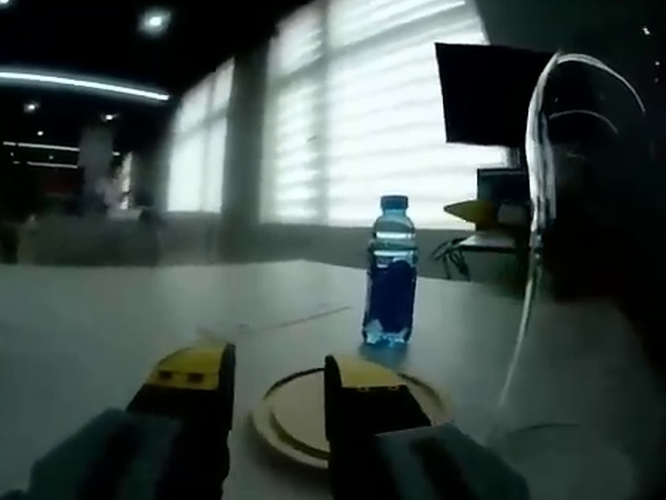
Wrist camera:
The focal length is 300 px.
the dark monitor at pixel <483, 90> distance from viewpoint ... 80.8 cm
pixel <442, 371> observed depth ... 32.2 cm
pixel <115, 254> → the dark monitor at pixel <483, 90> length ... 134.5 cm
